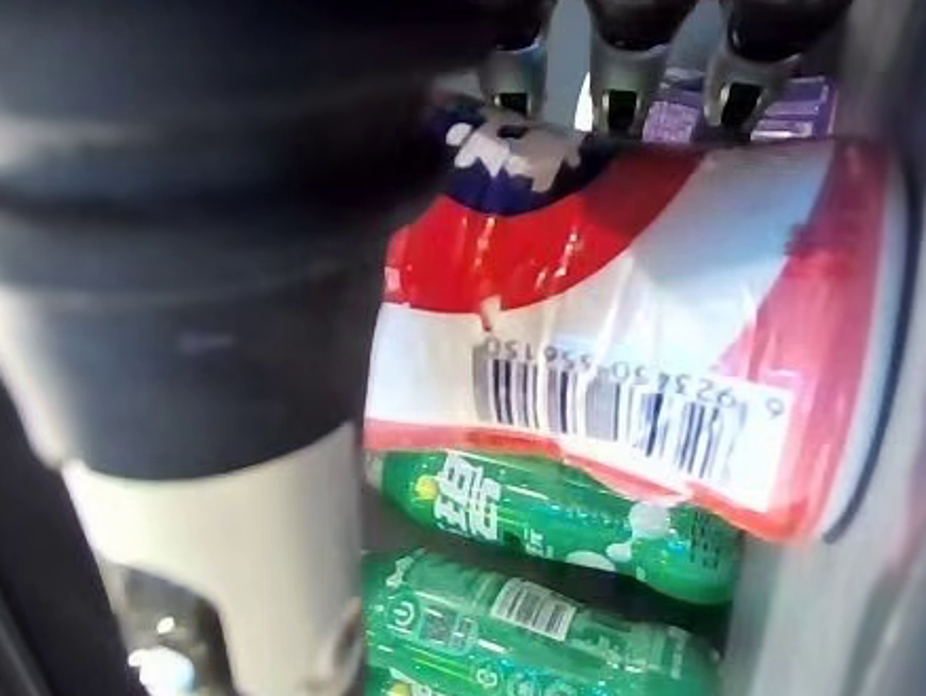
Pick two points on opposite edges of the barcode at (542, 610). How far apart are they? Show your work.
Real size: about 3.2 cm
Endpoints: (498, 595), (570, 620)
Size in the image = sqrt((570 - 498)^2 + (620 - 595)^2) = 76 px
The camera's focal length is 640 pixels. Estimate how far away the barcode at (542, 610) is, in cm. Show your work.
Depth = focal length * real size / size in the image = 640 * 3.2 / 76 = 26.9 cm
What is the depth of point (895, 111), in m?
0.09
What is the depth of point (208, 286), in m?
0.06
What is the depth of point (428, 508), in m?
0.29
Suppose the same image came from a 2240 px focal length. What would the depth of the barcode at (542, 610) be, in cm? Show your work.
Depth = focal length * real size / size in the image = 2240 * 3.2 / 76 = 94.3 cm
